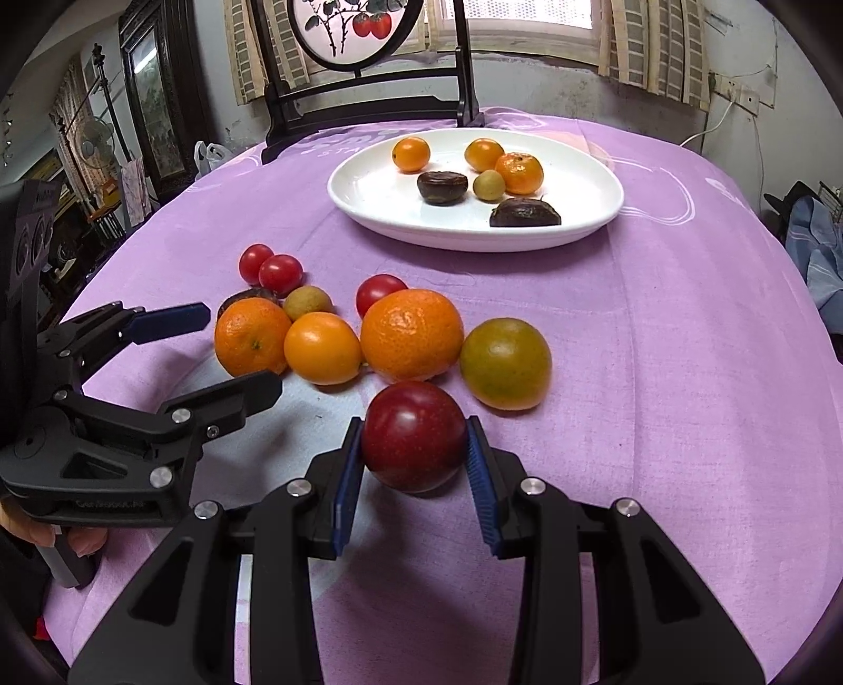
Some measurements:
Q: How much jaw opening does the dark red plum require in inches? Use a full sentence.
A: The dark red plum measures 1.4 in across.
Q: Find the white oval plate and give the pixel.
A: x=579, y=179
